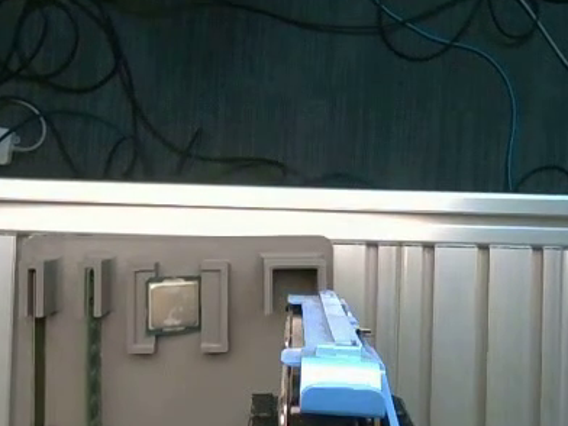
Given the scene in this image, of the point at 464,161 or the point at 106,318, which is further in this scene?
the point at 464,161

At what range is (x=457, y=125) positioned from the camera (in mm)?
1240

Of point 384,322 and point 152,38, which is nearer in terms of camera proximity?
point 384,322

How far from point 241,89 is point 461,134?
0.487 metres

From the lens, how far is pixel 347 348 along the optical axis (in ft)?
0.468

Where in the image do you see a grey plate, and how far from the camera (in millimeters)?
(86, 278), 357 millimeters

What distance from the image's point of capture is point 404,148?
1.233 m

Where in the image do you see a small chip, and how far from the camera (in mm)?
(174,306), 374 mm

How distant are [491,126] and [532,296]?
92.0cm

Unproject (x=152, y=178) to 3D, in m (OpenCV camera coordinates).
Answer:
(-0.274, -0.072, 1.209)

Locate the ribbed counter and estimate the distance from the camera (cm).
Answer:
(562,322), 40.3 cm

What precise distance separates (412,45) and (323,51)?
195mm

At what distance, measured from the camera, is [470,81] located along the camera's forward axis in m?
1.242

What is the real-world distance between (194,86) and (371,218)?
89.5 cm

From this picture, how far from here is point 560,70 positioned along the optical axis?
4.103 feet

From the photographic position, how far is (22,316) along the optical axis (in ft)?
1.233

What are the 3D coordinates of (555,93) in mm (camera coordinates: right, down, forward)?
(603, -266, 1249)

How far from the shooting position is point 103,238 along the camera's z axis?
385mm

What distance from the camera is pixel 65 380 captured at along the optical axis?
378mm

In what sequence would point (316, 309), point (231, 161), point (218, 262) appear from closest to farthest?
point (316, 309), point (218, 262), point (231, 161)
